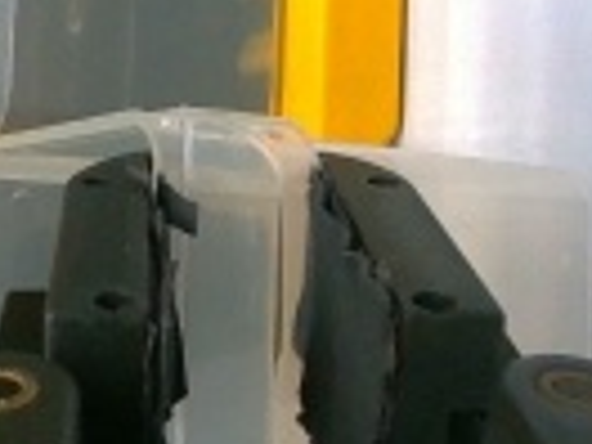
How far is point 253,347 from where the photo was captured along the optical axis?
91 mm

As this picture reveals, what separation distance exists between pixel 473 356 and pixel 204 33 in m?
0.135

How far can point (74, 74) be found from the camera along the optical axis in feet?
0.591

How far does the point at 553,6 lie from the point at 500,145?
0.028 meters

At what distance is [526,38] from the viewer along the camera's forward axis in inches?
7.79

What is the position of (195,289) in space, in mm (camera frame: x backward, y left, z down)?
(-89, 10, 6)

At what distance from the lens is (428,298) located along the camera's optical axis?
0.080 m

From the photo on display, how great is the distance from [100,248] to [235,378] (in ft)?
0.059

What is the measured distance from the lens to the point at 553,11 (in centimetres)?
19.3

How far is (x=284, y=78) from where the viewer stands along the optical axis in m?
0.212

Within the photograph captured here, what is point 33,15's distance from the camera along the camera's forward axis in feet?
0.569

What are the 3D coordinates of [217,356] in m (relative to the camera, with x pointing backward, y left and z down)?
(-0.090, 0.008, 0.012)

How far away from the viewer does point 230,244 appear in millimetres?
90

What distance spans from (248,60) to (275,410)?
0.127 meters

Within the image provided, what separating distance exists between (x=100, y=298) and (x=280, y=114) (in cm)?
14.0

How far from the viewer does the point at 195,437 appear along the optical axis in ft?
0.294

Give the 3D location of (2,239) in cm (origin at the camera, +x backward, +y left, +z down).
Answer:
(-16.4, 5.1, 0.3)
